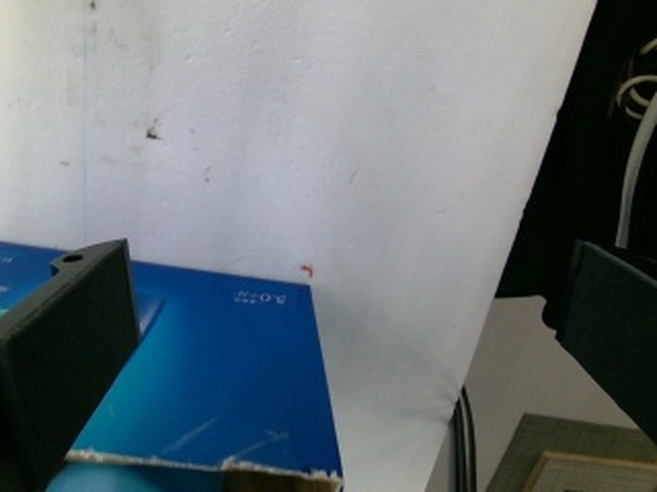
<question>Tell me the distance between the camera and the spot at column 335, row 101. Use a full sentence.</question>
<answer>Along the camera's viewing axis, the spot at column 335, row 101 is 27.7cm out.</answer>
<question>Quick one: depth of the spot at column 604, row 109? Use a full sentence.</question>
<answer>The spot at column 604, row 109 is at a depth of 38.3cm.</answer>
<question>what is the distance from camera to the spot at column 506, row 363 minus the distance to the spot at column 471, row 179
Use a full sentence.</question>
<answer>The depth of the spot at column 506, row 363 minus the depth of the spot at column 471, row 179 comes out to 90.9cm.</answer>
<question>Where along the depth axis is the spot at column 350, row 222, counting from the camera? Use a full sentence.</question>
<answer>The z-distance from the camera to the spot at column 350, row 222 is 30.5cm.</answer>
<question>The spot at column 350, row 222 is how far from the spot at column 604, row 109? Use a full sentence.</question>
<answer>The distance separating the spot at column 604, row 109 and the spot at column 350, row 222 is roughly 25.1cm.</answer>
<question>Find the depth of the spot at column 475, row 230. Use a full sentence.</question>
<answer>Along the camera's viewing axis, the spot at column 475, row 230 is 32.0cm out.</answer>
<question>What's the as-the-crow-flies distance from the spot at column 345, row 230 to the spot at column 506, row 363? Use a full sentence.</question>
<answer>The spot at column 506, row 363 lies at a distance from the spot at column 345, row 230 of about 107.1cm.</answer>
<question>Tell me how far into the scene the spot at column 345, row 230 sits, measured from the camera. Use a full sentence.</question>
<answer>The depth of the spot at column 345, row 230 is 30.7cm.</answer>
